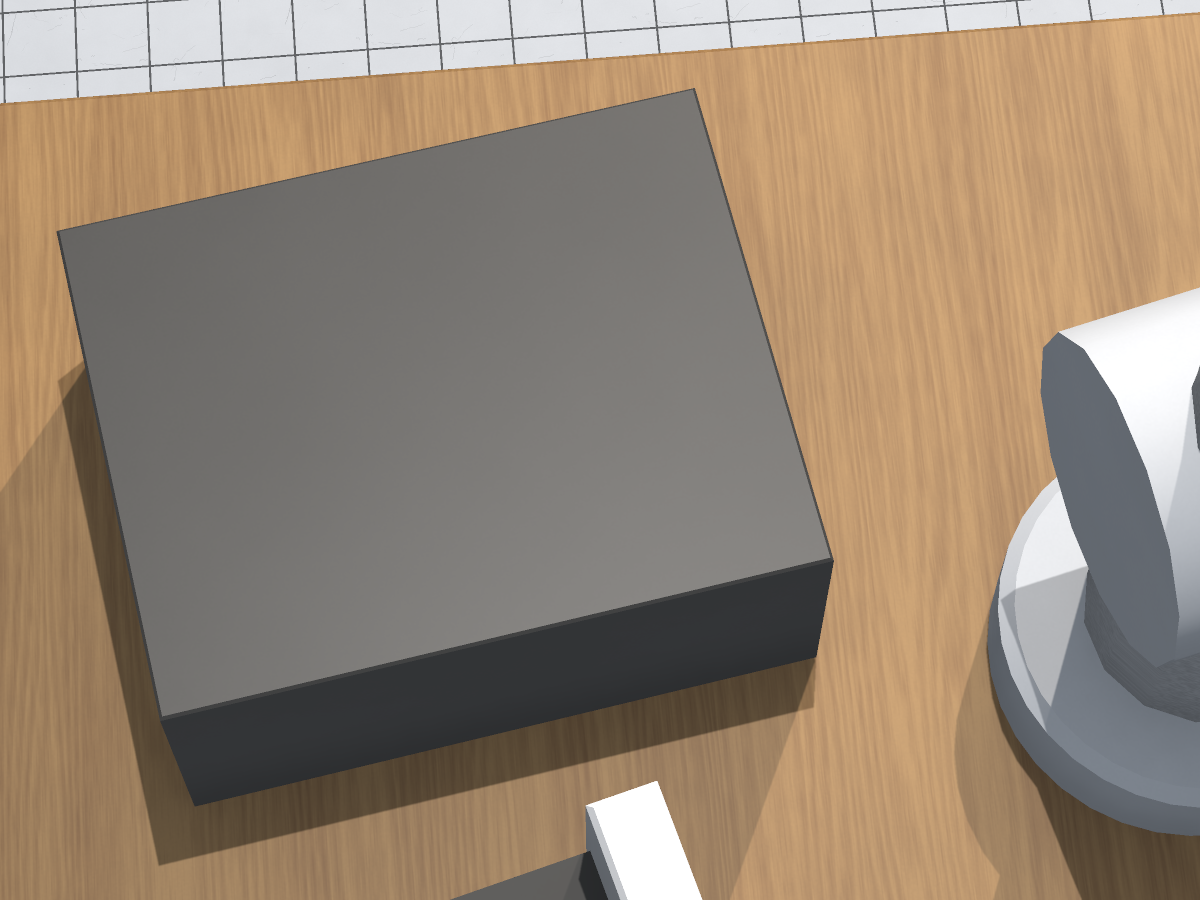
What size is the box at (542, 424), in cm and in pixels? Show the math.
Physical span ≈ 17.5 cm
Edge pixels: (118, 520), (778, 372)
Span in the image = sqrt((778 - 118)^2 + (520 - 372)^2) = 676 px
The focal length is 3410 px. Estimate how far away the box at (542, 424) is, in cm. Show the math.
Distance from the camera = focal length * physical span / span in the image = 3410 * 17.5 / 676 = 88.3 cm
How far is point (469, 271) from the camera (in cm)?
89.8
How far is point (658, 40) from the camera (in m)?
2.065
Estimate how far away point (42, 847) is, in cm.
92.2
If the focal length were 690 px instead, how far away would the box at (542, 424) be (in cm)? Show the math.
Distance from the camera = focal length * physical span / span in the image = 690 * 17.5 / 676 = 17.9 cm
